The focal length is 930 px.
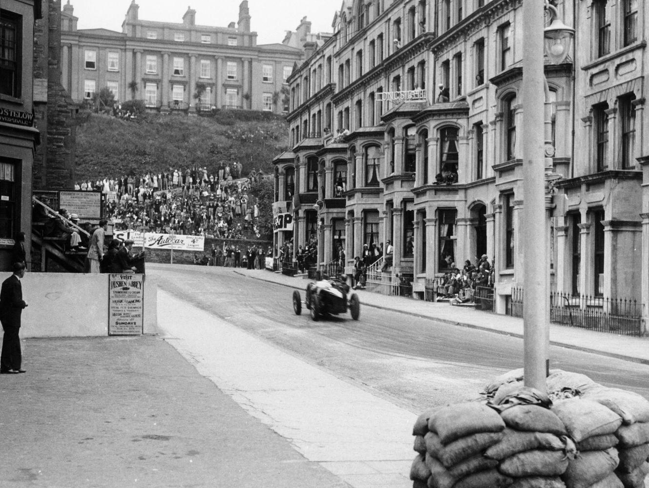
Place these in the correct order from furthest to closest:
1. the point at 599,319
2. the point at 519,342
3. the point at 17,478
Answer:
the point at 599,319 → the point at 519,342 → the point at 17,478

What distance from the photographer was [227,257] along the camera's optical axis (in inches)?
2668

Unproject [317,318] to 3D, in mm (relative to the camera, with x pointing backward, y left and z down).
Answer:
(-27417, 215, 2185)

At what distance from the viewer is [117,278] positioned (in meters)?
21.9

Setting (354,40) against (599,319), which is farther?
(354,40)

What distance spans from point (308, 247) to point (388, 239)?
1299cm

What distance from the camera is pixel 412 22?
47.4 metres

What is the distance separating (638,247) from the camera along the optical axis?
1091 inches

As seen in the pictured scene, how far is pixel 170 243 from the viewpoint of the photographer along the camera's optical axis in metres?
67.1

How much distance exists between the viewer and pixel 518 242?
1300 inches

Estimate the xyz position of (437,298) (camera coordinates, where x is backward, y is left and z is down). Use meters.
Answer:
(-39.03, -4.73, 2.30)

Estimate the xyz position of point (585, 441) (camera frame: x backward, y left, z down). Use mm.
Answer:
(-6577, -1835, 1393)

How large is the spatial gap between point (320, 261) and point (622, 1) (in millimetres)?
31904

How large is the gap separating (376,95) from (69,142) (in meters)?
16.8

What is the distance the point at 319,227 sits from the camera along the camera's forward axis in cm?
5787

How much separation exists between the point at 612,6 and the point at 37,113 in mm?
25067

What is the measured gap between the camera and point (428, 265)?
135ft

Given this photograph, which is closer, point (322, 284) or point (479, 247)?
point (322, 284)

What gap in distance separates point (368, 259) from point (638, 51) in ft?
78.2

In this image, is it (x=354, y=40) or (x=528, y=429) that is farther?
(x=354, y=40)

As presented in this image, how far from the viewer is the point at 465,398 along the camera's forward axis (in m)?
7.87

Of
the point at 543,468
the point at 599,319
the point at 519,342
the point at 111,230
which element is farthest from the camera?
the point at 111,230

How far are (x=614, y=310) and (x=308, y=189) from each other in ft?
127
